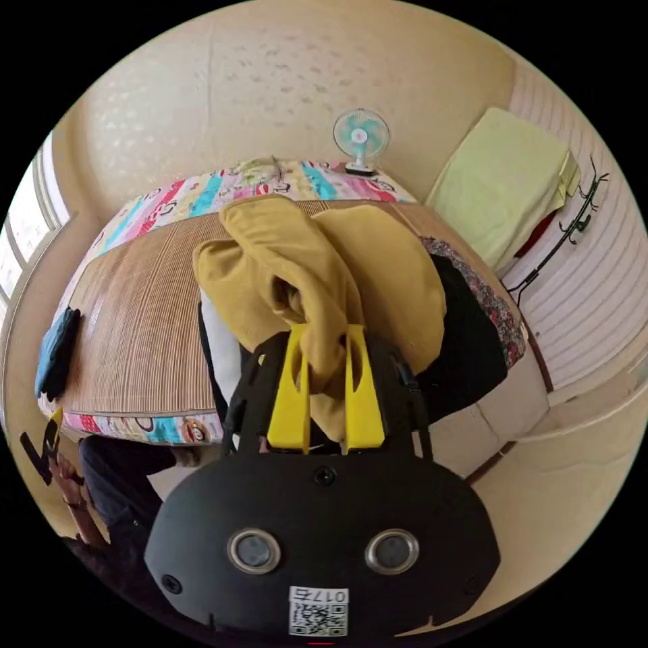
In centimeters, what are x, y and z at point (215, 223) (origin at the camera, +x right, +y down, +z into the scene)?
(-42.0, -41.0, 59.4)

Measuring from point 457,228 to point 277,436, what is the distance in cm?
186.4

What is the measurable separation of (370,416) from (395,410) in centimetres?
1.0

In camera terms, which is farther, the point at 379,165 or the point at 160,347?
the point at 379,165

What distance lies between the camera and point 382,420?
6.6 cm

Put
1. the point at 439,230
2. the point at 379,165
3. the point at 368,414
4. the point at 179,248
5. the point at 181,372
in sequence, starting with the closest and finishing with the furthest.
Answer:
the point at 368,414, the point at 181,372, the point at 179,248, the point at 439,230, the point at 379,165

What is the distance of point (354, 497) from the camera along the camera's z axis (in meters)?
0.038

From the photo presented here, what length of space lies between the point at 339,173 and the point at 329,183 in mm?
249

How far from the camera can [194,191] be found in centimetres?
75.9

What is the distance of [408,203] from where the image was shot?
2.674ft

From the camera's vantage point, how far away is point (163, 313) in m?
0.392

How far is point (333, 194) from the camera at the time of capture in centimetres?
77.0

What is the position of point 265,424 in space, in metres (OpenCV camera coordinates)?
(-0.022, 0.035, 0.064)

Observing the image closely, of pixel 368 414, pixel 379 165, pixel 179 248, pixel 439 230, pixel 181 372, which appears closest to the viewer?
pixel 368 414

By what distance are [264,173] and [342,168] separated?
1.806ft

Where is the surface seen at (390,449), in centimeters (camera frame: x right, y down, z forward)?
(2.3, 4.1, 5.5)

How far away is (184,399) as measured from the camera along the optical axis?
304 mm

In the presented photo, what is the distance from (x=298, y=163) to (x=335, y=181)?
41.8 cm

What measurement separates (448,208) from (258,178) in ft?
5.177

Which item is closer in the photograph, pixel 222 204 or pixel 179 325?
pixel 179 325

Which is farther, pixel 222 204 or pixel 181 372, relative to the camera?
pixel 222 204

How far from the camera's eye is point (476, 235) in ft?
3.501

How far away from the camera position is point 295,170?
935mm
